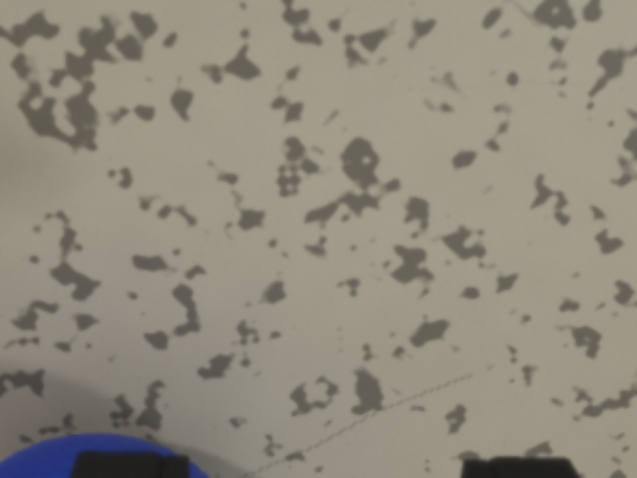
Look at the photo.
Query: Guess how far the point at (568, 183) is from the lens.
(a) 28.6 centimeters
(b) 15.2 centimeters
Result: b
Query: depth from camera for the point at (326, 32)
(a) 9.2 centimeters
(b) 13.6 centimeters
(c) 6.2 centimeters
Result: b
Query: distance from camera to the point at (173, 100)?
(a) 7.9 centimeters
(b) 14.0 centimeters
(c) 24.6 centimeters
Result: b
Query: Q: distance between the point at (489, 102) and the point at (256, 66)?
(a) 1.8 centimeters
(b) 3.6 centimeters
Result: b
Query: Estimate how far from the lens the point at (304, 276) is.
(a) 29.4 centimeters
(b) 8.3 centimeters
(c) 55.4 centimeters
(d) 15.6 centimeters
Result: d
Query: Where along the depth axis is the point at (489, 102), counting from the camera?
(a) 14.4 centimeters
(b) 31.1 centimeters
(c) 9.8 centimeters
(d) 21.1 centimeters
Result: a
